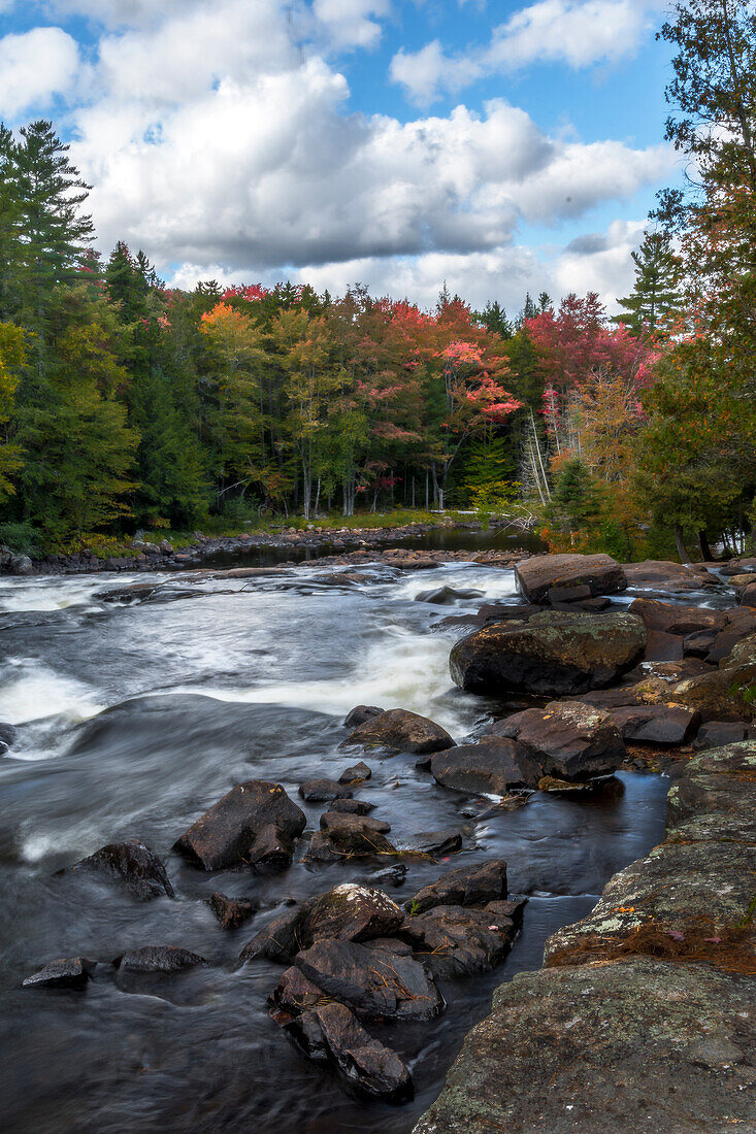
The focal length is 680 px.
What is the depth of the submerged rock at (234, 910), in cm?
498.4
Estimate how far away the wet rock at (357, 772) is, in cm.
747.7
